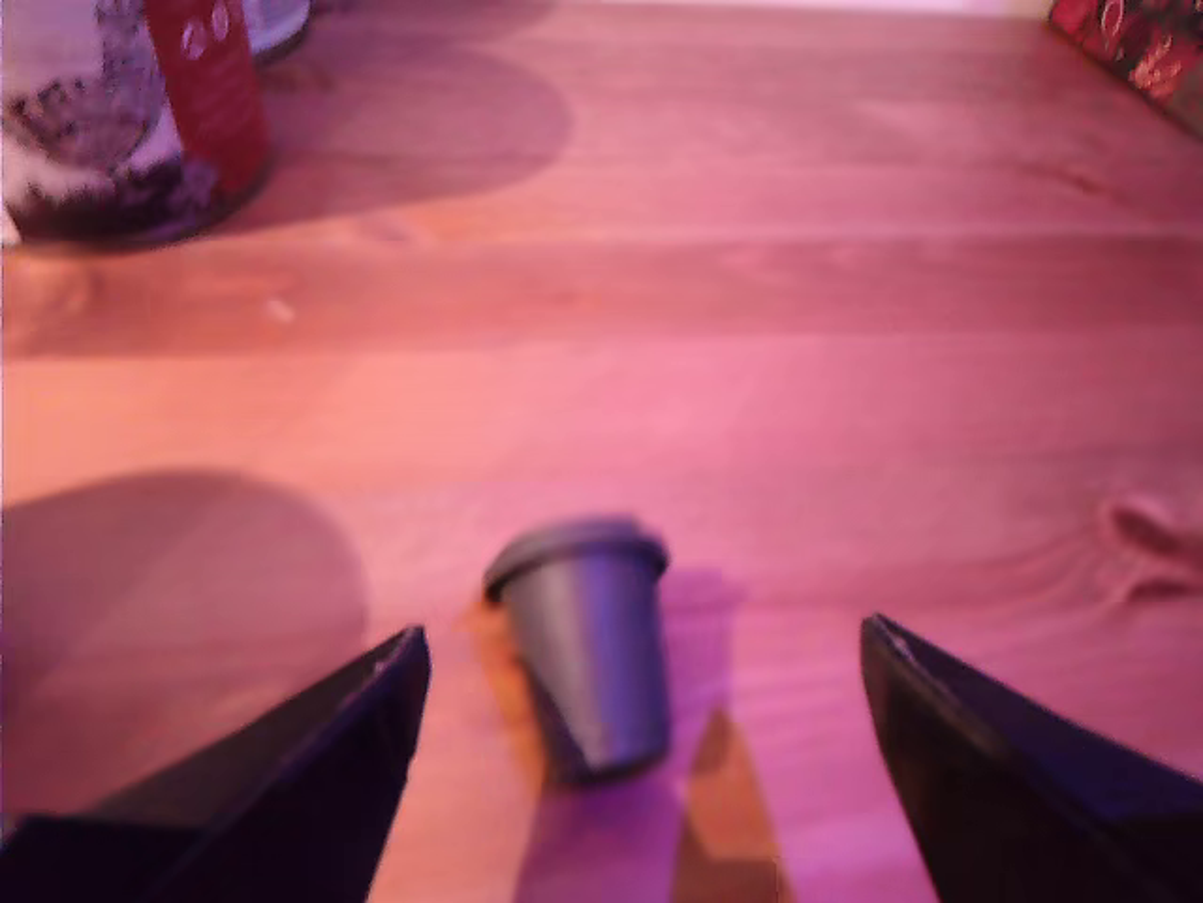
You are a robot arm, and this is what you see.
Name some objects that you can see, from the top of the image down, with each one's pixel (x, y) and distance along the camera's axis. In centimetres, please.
red and white can: [124, 119]; 22.1 cm
dark gray rubber stopper: [579, 599]; 14.9 cm

